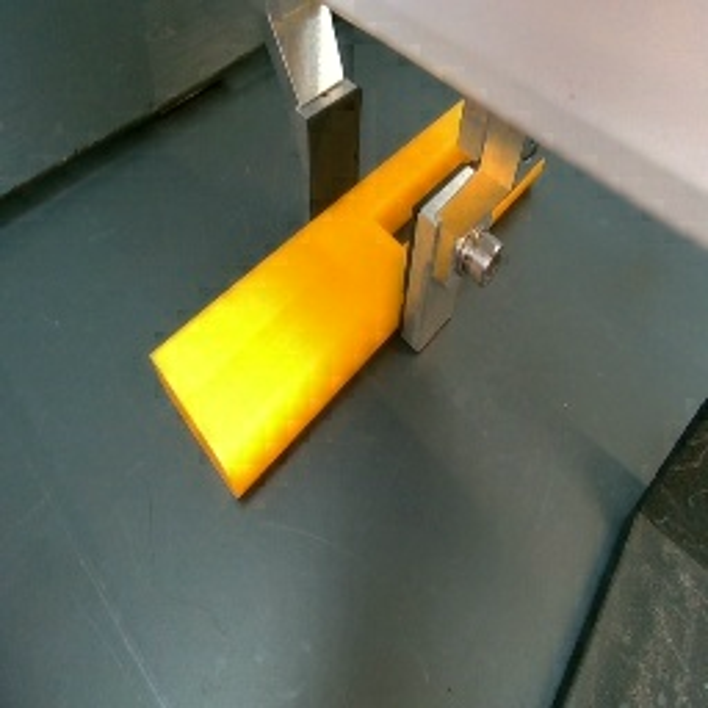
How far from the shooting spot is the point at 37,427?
0.12 meters

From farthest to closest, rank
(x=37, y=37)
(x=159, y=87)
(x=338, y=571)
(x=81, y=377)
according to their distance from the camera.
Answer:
(x=159, y=87) → (x=37, y=37) → (x=81, y=377) → (x=338, y=571)

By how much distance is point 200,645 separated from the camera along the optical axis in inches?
3.93

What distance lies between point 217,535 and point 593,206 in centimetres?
16.7

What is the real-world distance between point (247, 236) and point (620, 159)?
0.13m

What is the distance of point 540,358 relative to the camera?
0.456ft

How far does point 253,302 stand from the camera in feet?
0.42

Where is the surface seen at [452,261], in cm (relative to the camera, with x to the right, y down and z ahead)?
(2.9, -2.0, 11.8)

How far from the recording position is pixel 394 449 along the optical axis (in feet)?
0.40

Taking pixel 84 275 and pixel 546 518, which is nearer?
pixel 546 518

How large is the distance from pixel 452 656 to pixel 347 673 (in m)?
0.03

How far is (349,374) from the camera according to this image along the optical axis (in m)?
0.13

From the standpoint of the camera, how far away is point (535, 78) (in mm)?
63

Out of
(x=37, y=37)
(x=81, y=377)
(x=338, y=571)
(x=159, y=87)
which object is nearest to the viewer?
(x=338, y=571)

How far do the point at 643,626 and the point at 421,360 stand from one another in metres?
0.07

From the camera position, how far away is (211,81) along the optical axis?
0.657 ft

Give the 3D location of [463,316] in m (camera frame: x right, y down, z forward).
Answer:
(0.040, -0.010, 0.146)

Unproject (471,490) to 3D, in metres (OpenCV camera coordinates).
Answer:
(0.034, 0.027, 0.118)

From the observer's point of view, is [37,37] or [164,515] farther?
[37,37]

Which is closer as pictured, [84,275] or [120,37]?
[84,275]

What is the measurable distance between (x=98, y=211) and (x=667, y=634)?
202 millimetres

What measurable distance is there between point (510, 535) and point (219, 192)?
139 mm

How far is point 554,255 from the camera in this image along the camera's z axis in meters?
0.16
